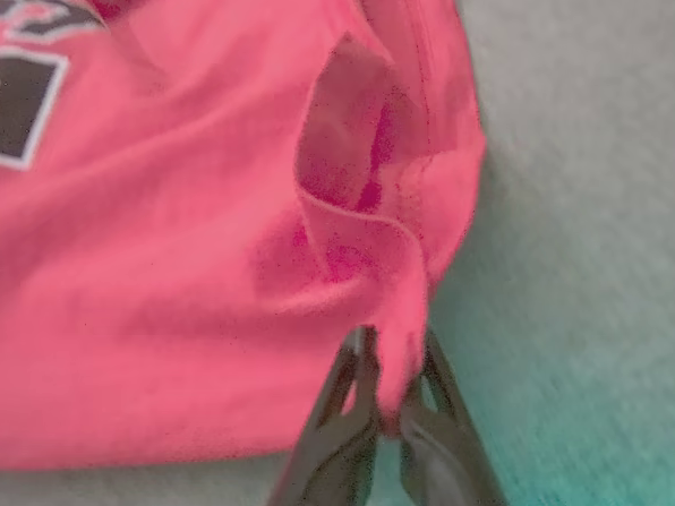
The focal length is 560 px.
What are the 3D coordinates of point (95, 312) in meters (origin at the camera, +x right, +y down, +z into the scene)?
(-0.055, 0.014, 0.131)

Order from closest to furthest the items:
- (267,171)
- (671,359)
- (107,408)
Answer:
(671,359) → (107,408) → (267,171)

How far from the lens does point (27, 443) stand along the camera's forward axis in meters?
0.120

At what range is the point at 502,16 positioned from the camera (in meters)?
0.171

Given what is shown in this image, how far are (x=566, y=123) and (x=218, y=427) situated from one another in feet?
0.349

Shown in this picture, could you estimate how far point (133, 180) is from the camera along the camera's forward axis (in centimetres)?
15.3

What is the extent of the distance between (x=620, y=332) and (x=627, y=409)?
0.60 inches

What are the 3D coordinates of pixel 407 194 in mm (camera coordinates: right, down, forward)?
(16, -13, 129)

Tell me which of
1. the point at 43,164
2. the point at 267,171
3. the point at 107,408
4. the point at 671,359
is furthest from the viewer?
the point at 43,164

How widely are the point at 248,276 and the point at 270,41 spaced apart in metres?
0.095

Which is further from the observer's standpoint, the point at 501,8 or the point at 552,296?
the point at 501,8

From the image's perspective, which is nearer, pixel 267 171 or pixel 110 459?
pixel 110 459

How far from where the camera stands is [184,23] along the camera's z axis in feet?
0.710

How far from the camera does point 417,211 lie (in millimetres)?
126

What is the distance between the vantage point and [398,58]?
0.164m

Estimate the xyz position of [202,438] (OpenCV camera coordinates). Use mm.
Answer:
(-26, 36, 109)

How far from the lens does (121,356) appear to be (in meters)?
0.126

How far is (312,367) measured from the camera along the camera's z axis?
0.112 metres

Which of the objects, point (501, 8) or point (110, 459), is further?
point (501, 8)

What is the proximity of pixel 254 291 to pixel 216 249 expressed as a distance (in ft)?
0.052

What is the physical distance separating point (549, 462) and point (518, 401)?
0.041 feet

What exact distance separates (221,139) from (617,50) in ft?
0.353

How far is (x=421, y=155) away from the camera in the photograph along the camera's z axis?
0.142m
